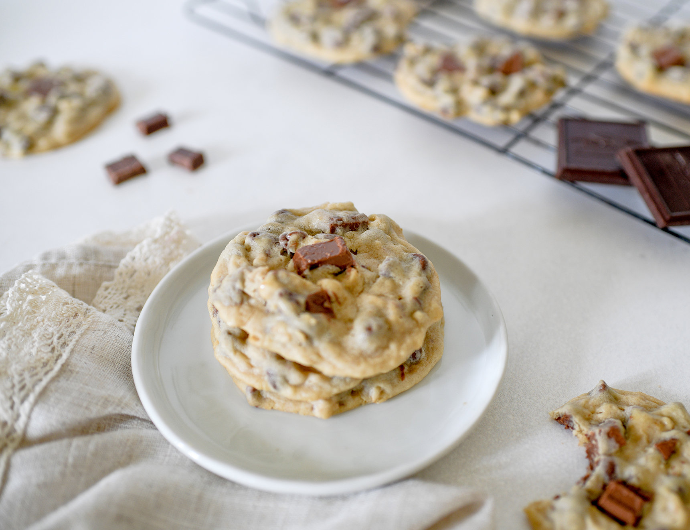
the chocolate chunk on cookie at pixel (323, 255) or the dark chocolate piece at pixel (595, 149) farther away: dark chocolate piece
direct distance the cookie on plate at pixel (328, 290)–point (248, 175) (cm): 19.3
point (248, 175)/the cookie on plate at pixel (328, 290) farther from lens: point (248, 175)
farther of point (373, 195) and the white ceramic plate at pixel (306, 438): point (373, 195)
